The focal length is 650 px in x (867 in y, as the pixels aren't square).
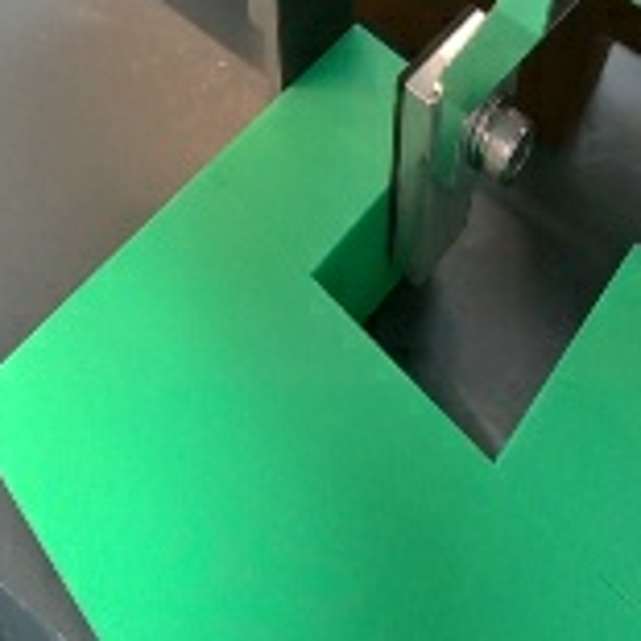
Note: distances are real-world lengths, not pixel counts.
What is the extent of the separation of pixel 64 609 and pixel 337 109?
0.313ft

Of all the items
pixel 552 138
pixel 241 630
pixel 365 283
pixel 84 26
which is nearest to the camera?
pixel 241 630

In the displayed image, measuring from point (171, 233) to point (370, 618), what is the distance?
0.067 metres

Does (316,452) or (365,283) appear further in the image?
(365,283)

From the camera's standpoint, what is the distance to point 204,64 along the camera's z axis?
0.620 ft

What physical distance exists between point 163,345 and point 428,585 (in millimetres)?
55

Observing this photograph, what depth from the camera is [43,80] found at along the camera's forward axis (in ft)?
0.614

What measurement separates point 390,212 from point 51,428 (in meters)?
0.073

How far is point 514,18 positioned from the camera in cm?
10.8

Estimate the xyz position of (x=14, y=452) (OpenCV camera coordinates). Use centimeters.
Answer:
(-5.2, 1.7, 10.9)

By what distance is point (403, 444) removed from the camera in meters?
0.107

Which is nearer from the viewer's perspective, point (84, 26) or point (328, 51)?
point (328, 51)

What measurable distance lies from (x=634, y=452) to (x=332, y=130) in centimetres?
7.5

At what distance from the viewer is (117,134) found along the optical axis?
0.586 ft

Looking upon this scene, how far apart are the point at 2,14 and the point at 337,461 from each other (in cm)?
16.3

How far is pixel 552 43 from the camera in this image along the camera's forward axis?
0.518 ft

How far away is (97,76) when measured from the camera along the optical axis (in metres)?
0.188

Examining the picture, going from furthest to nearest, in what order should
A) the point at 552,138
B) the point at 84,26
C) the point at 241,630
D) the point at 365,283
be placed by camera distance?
the point at 84,26, the point at 552,138, the point at 365,283, the point at 241,630

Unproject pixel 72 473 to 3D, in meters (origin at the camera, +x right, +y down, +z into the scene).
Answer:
(-0.041, 0.019, 0.107)

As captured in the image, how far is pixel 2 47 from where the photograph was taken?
19.3 cm

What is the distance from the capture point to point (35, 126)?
180mm

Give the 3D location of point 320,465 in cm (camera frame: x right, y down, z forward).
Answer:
(0.0, 1.8, 10.6)
